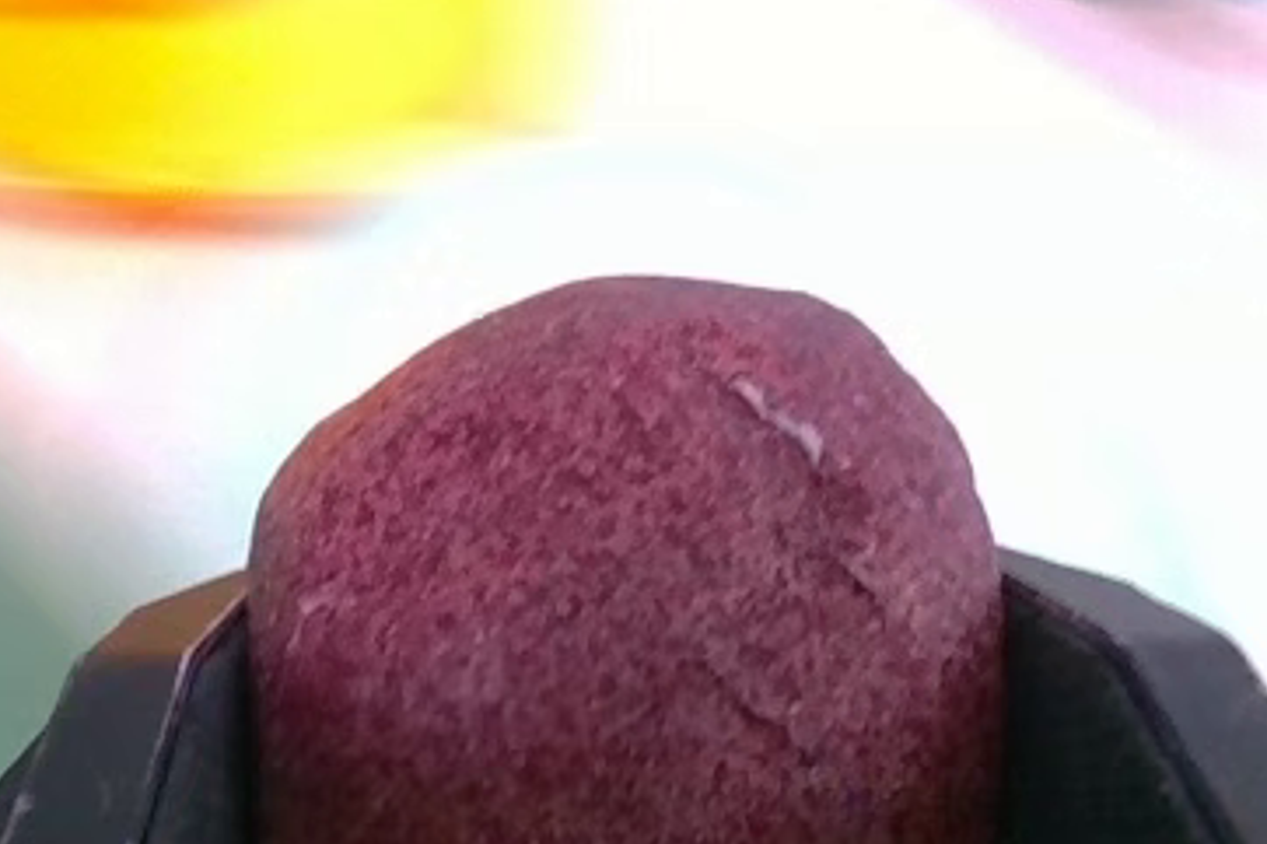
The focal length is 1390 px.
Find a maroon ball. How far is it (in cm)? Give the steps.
Position in the image: (628, 607)
Edges: (261, 725), (1003, 694)
Size in pixels = √((1003 - 261)² + (725 - 694)²) = 743 px
Real size ≈ 4.5 cm
Distance from the camera = focal length · real size / size in pixels = 1390 · 4.5 / 743 = 8.4 cm
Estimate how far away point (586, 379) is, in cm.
8.4
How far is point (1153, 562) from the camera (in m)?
0.24
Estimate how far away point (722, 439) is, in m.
0.08
